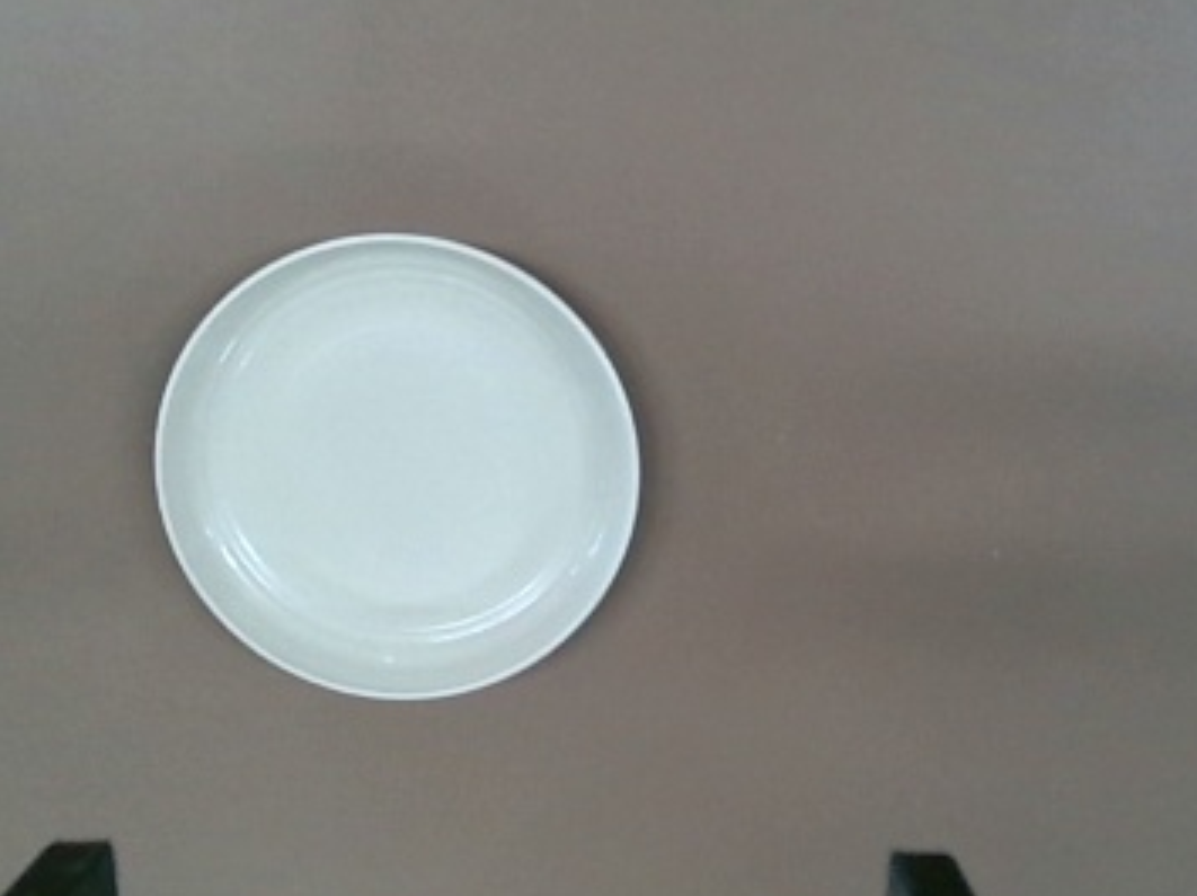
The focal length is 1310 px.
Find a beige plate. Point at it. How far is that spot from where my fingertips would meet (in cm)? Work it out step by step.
Where the fingertips would meet: pixel (514, 880), depth ≈ 16.4 cm
Beige plate: pixel (397, 468), depth ≈ 56.0 cm
Forward = object depth - fingertip depth = 56.0 - 16.4 = 39.6 cm
Right of the fingertips ≈ -7.6 cm
Down from the fingertips ≈ -3.3 cm
Total distance = sqrt(forward^2 + right^2 + down^2) = sqrt(39.6^2 + (-7.6)^2 + (-3.3)^2) = 40.5 cm
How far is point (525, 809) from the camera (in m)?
0.60
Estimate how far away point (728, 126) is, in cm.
53.0
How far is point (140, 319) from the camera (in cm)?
54.9
